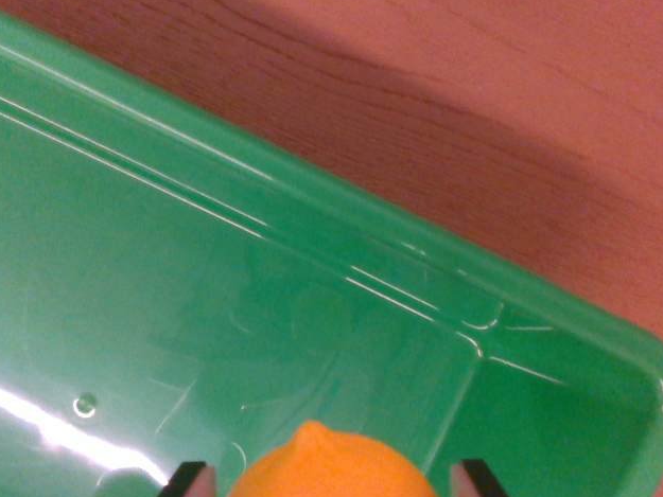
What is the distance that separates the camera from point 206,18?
32.6 cm

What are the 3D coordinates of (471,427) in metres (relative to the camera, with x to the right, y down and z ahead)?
(0.069, 0.088, 0.317)

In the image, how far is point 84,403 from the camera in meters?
0.329

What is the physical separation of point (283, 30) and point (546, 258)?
0.584ft

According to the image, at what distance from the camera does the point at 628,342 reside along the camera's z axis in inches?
8.47

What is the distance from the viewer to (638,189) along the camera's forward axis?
13.23 inches

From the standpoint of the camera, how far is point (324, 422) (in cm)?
33.4

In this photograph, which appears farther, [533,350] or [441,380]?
[441,380]

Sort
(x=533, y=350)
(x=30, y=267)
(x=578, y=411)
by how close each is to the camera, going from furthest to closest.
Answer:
1. (x=30, y=267)
2. (x=533, y=350)
3. (x=578, y=411)

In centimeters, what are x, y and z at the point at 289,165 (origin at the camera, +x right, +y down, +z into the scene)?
(-1.3, -2.6, 20.2)

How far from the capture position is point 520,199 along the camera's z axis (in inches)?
13.20

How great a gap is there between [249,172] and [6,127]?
0.183 metres

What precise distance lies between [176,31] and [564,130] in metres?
0.202

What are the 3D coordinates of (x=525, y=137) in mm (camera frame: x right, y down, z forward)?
(99, -57, 333)

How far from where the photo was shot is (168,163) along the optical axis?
32.4 centimetres

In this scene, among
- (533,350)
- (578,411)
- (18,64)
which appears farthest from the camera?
(533,350)

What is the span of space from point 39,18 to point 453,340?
26.2cm

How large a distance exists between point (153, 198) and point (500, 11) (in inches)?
7.79

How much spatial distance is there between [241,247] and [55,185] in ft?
0.313

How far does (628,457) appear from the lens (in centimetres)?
22.0

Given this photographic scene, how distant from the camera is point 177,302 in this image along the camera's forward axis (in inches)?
12.96

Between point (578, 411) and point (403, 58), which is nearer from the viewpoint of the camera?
point (578, 411)

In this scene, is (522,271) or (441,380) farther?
(441,380)
